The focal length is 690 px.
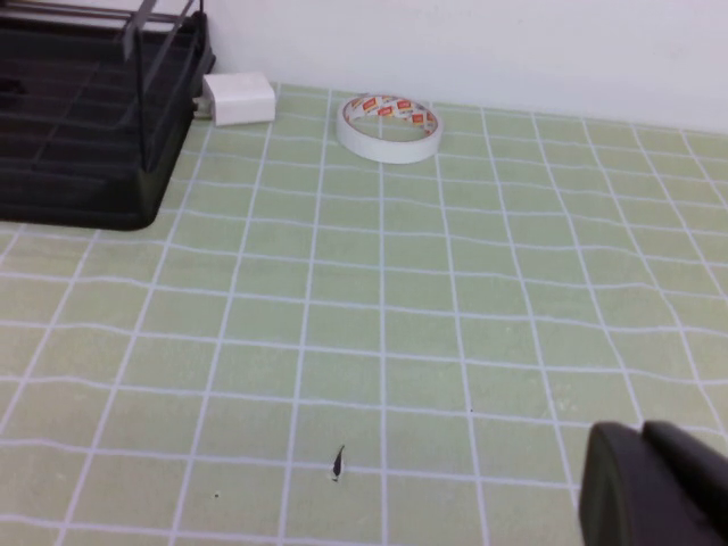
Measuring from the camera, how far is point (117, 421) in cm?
36.0

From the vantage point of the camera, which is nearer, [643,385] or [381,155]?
[643,385]

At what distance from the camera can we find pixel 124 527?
31.9 centimetres

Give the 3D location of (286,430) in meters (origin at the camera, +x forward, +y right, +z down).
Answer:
(0.368, -0.040, 0.076)

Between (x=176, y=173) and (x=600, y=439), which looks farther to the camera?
(x=176, y=173)

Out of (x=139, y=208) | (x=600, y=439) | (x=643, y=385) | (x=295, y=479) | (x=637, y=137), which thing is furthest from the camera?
(x=637, y=137)

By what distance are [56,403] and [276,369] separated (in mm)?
117

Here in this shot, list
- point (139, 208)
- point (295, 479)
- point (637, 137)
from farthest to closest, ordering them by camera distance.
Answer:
point (637, 137), point (139, 208), point (295, 479)

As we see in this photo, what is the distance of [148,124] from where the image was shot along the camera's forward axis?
49.6cm

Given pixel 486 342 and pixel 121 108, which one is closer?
pixel 486 342

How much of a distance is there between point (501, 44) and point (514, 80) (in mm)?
38

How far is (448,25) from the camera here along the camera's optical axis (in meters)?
0.638

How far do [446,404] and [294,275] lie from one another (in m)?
0.136

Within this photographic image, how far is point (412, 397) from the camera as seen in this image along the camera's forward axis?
1.292 feet

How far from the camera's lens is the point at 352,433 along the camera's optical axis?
37.1 cm

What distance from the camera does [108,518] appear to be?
0.321 metres

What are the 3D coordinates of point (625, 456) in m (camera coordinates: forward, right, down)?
(0.101, 0.038, 0.024)

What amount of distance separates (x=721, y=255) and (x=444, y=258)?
0.730 feet

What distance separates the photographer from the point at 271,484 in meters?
0.344

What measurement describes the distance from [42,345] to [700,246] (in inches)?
18.54

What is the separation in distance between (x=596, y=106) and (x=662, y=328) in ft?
0.995

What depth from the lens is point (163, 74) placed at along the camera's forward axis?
581 mm

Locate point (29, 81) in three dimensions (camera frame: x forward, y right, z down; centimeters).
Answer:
(57.7, -27.6, -17.2)
